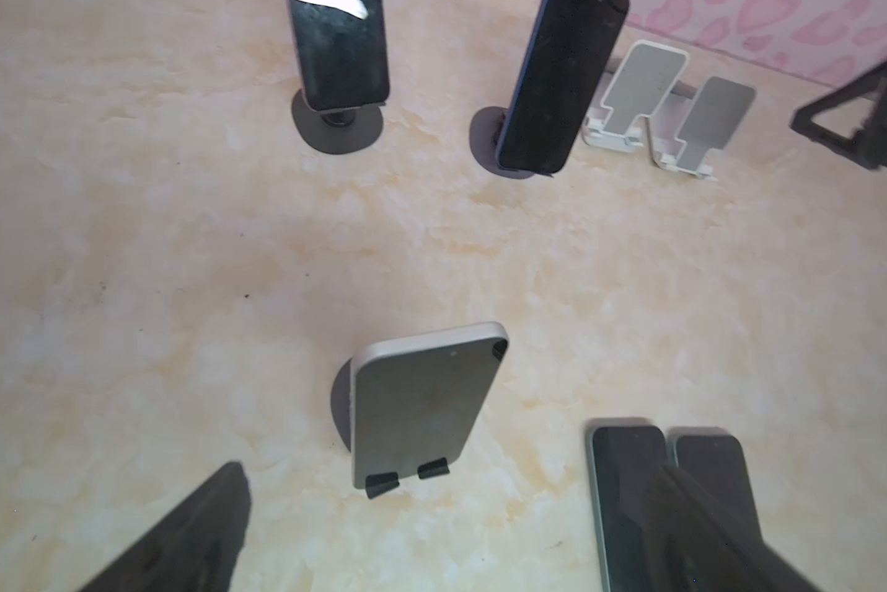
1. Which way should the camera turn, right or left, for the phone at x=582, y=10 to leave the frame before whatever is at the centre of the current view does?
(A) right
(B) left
(B) left
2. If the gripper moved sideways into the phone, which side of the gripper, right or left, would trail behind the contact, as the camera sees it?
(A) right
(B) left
(B) left
